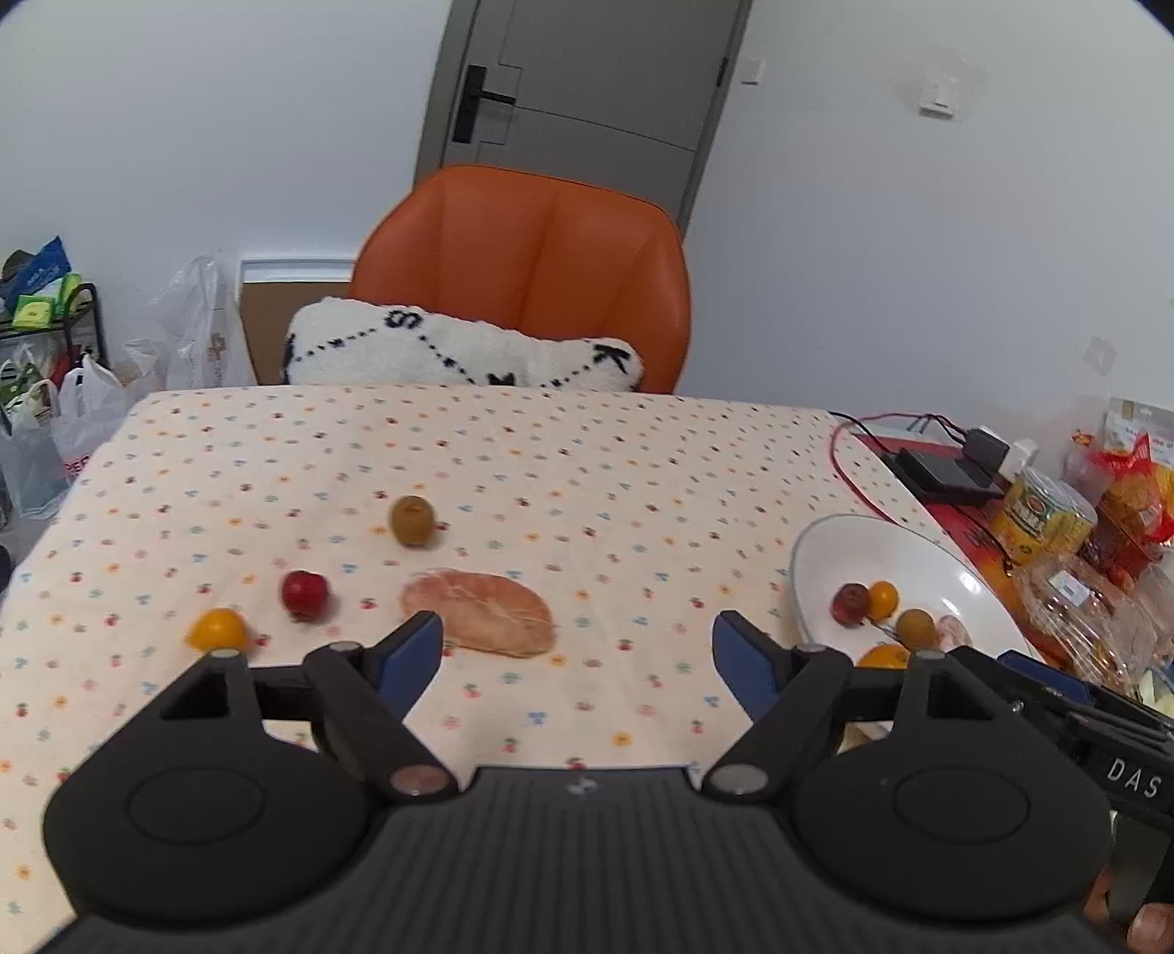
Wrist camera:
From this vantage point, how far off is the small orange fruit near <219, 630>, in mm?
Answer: From the viewpoint of this photo, the small orange fruit near <219, 630> is 192 millimeters away.
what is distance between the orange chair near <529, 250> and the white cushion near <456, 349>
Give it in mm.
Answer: The Euclidean distance from the orange chair to the white cushion measures 198 millimeters.
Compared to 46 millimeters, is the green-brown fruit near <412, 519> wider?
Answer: No
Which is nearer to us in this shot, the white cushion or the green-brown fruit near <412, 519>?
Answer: For the white cushion versus the green-brown fruit near <412, 519>, closer to the camera is the green-brown fruit.
